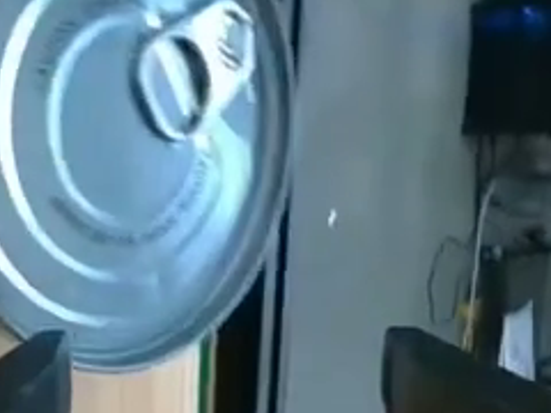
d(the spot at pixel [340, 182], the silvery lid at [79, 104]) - 183.6 centimeters
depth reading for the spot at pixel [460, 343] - 273.3 centimeters
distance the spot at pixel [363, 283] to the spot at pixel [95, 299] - 198.4 centimeters
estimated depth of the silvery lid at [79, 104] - 11.8 centimeters
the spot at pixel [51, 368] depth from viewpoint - 8.9 centimeters
